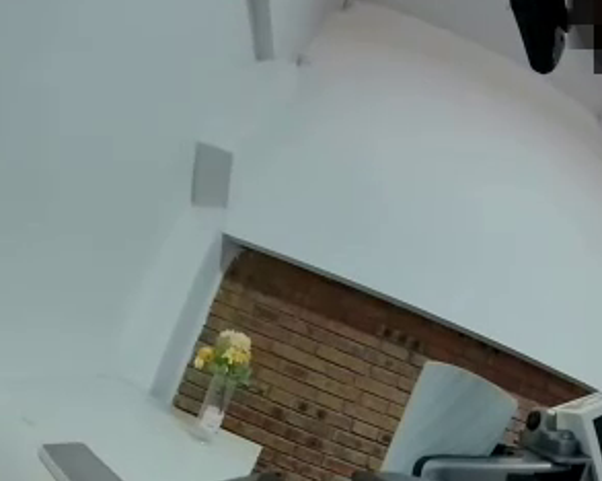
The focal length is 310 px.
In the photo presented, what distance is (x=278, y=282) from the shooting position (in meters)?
1.281

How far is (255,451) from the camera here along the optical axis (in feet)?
2.673

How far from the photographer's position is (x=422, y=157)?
1.312m

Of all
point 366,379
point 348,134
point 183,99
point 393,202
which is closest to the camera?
point 183,99

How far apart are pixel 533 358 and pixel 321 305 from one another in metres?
0.915

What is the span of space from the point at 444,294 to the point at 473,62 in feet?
4.498

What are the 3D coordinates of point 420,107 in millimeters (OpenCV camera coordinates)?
(537, -640, 1417)

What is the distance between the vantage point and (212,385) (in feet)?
2.557

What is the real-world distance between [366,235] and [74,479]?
3.650 ft

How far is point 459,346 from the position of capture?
116.0 cm

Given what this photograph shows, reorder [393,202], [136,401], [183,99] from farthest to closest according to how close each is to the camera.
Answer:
[393,202] → [183,99] → [136,401]

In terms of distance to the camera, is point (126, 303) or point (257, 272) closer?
point (126, 303)

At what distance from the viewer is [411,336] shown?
118.3 centimetres

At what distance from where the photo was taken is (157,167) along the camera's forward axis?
956 millimetres

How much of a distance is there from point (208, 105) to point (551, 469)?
4.091ft

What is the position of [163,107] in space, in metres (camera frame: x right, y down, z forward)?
(-0.393, -0.398, 0.887)

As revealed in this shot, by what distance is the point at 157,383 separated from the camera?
97.8 cm

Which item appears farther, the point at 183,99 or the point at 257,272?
the point at 257,272

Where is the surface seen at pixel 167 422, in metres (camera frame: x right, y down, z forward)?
(-0.408, 0.512, 0.769)

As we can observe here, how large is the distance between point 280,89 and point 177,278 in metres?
0.862

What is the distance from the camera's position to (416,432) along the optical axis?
17.3 centimetres

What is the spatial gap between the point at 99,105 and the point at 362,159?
94.8 cm

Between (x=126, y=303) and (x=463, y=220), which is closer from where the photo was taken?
(x=126, y=303)
